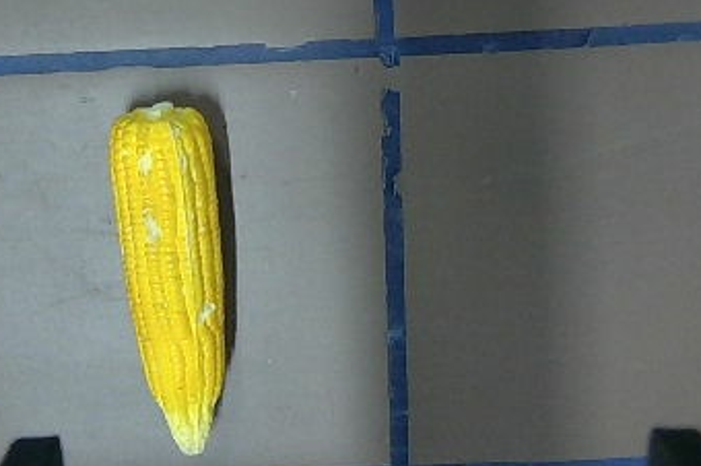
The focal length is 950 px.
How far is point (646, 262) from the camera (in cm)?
51.0
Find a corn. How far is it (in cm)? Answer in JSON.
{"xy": [165, 190], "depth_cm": 45.7}
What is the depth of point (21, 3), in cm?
49.0
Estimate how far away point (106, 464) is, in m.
0.53
